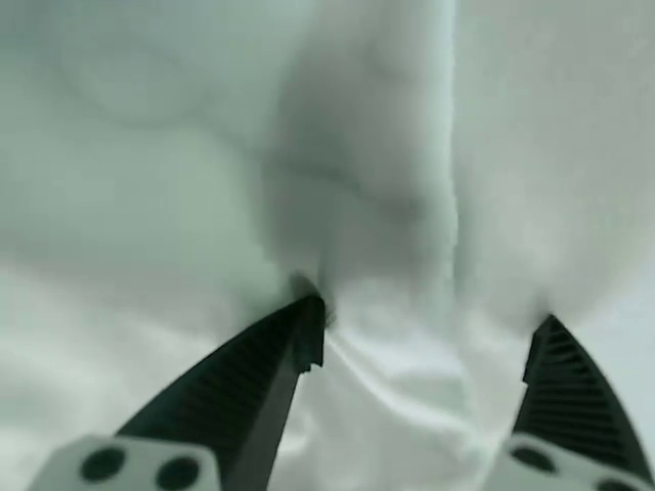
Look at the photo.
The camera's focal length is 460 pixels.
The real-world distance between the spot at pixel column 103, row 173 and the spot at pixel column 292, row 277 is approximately 0.05 meters.
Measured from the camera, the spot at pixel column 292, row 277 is 0.13 meters away.
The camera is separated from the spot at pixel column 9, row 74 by 0.10 meters.
